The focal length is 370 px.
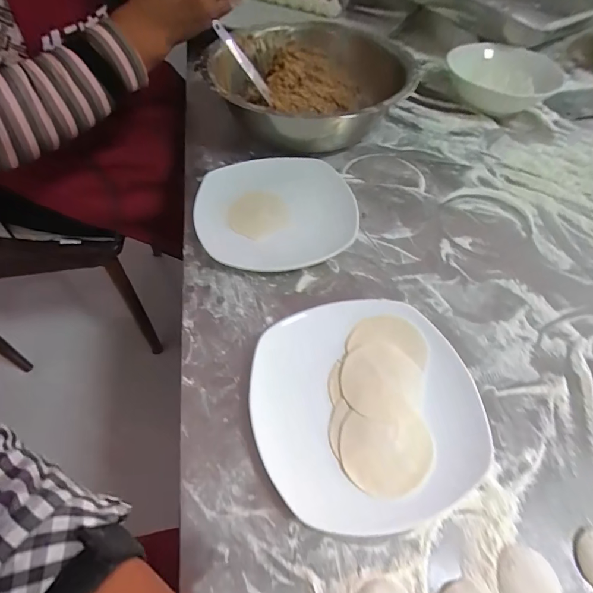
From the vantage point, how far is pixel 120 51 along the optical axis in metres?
0.425

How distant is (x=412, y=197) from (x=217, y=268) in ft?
0.860

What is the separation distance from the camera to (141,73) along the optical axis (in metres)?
0.446

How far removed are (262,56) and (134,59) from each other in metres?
0.262

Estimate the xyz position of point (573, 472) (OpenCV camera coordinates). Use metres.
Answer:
(0.217, 0.138, 0.292)

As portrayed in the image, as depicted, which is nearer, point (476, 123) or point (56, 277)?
point (476, 123)

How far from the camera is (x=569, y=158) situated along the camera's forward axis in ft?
1.753

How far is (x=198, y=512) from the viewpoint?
0.270 metres

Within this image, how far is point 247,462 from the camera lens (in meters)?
0.289

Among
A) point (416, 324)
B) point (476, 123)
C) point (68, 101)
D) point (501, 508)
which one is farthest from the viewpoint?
point (476, 123)

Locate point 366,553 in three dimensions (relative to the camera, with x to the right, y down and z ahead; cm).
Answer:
(4.9, 17.8, 25.9)

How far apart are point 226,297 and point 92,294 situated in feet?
2.859

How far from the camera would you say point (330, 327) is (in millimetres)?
340

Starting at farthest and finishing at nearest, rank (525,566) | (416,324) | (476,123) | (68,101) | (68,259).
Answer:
(68,259) → (476,123) → (68,101) → (416,324) → (525,566)

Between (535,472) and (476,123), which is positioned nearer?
(535,472)

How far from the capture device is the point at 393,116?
0.593 metres

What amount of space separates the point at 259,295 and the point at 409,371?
0.162 meters

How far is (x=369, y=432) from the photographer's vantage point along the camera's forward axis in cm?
28.9

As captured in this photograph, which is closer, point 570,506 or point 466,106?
point 570,506

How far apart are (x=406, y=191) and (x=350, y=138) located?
0.361 ft

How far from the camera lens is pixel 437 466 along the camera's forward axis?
0.908 ft

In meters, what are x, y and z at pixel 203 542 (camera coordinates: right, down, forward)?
(-0.065, 0.172, 0.260)

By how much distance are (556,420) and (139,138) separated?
663mm
